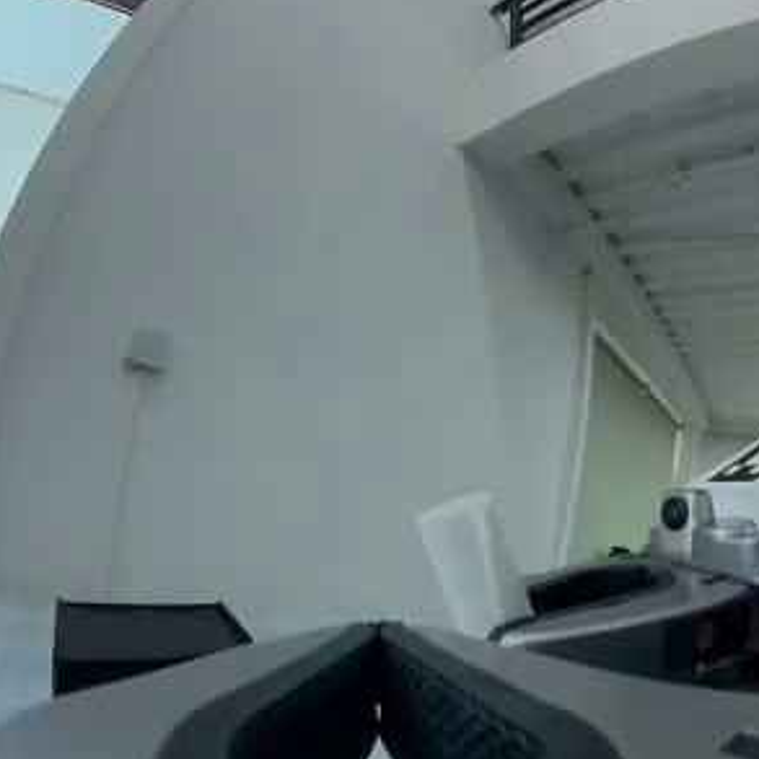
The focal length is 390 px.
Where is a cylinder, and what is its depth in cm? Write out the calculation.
Pixel: (464, 558)
Opposite edges: (437, 580), (510, 554)
Apparent size = sqrt((510 - 437)^2 + (580 - 554)^2) = 77 px
Physical size: about 3.0 cm
Depth = focal length * physical size / apparent size = 390 * 3.0 / 77 = 15.2 cm
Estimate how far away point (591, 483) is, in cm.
237.1
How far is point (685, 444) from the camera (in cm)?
362.2
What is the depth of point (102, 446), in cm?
73.7
